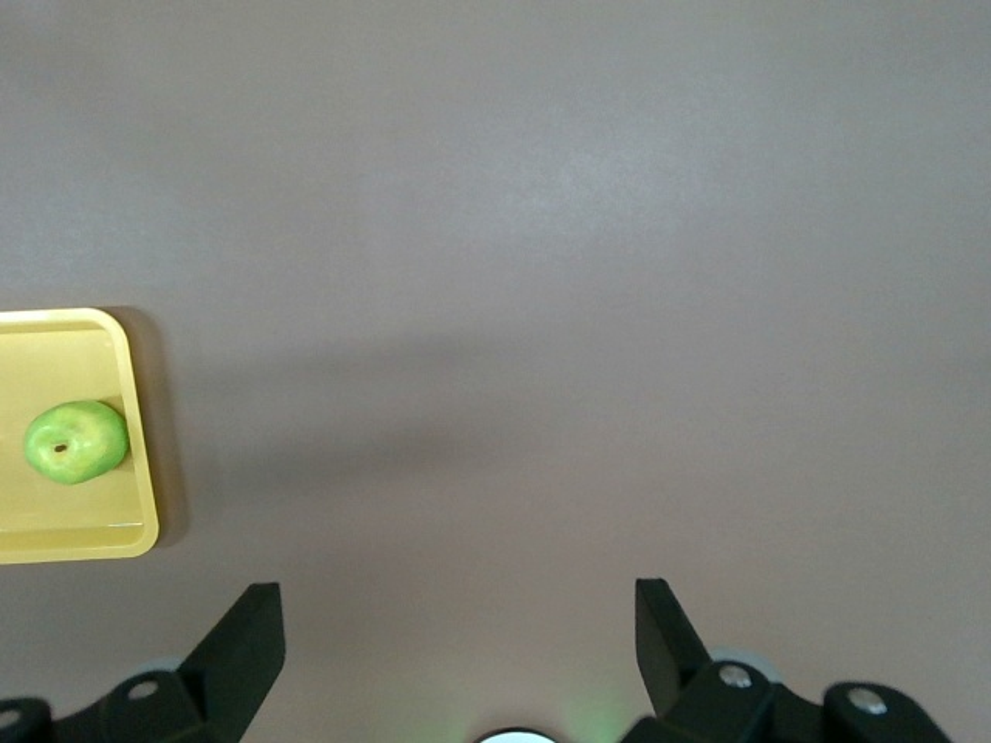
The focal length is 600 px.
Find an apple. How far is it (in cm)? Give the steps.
Location: (75, 441)
Endpoints: (63, 403), (89, 481)
Span in the image = √((89 - 63)² + (481 - 403)²) = 82 px
Real span ≈ 7.9 cm
Depth = focal length × real span / span in the image = 600 × 7.9 / 82 = 57.8 cm
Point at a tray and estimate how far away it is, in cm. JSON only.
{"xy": [87, 539], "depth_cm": 63.2}
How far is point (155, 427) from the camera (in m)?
0.630
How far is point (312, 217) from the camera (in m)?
0.589
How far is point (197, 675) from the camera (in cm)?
11.3
